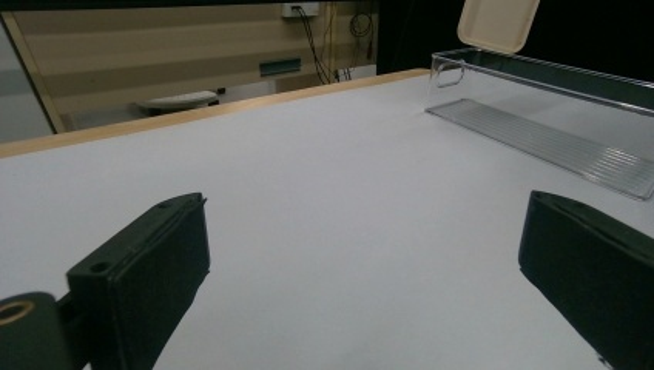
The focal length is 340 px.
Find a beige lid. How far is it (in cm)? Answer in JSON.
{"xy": [497, 23], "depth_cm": 41.0}
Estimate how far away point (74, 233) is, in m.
0.230
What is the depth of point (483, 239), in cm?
23.6
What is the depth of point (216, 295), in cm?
19.0
